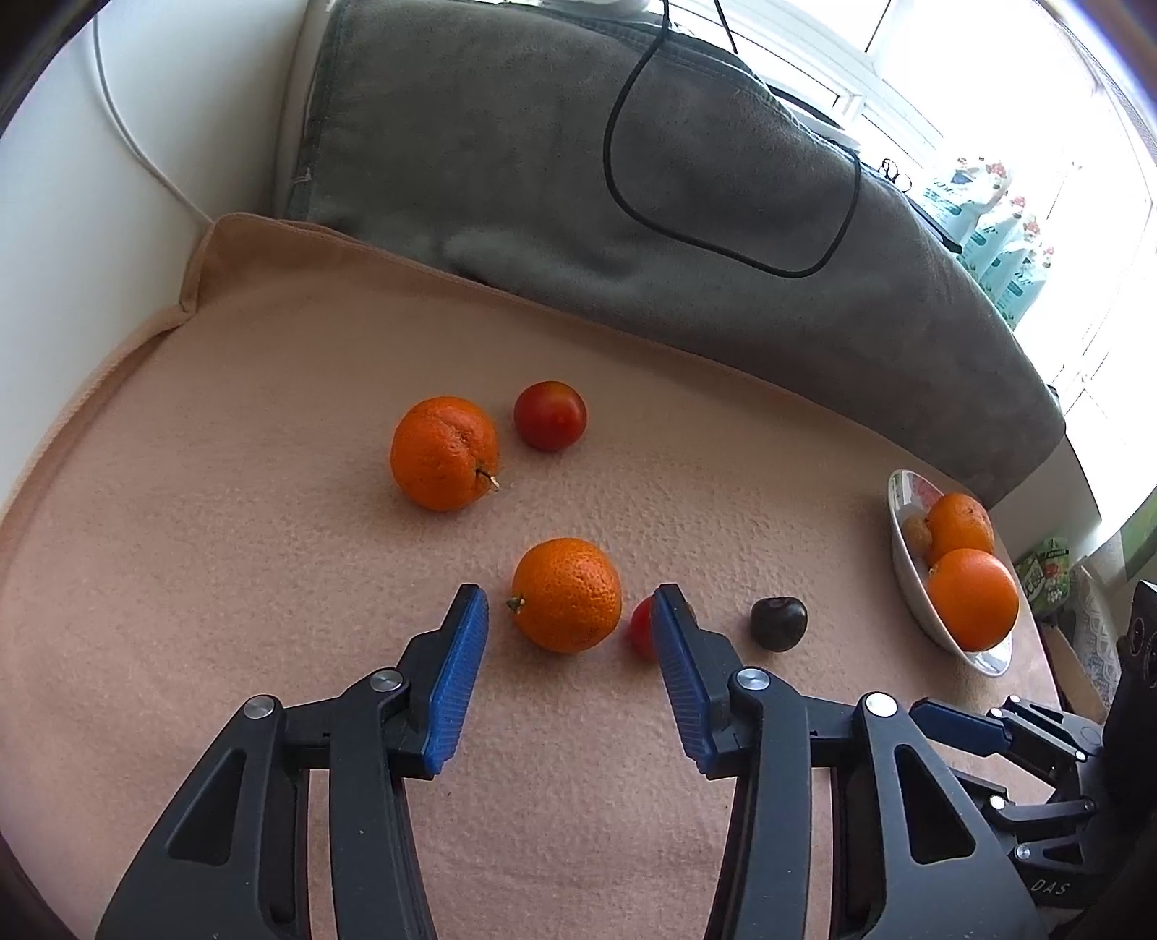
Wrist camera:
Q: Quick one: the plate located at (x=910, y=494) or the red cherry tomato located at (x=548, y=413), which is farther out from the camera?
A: the plate
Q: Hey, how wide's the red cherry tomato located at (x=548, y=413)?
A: 3.1cm
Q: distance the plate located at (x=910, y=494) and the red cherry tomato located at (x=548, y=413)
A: 29.0cm
